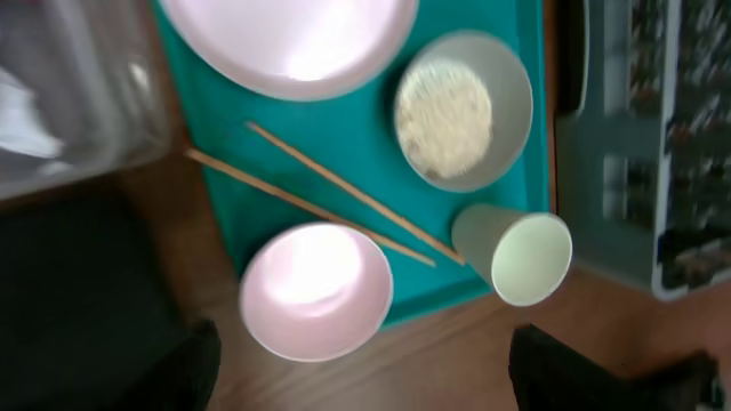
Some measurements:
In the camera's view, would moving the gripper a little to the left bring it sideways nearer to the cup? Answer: no
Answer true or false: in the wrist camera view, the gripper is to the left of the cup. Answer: true
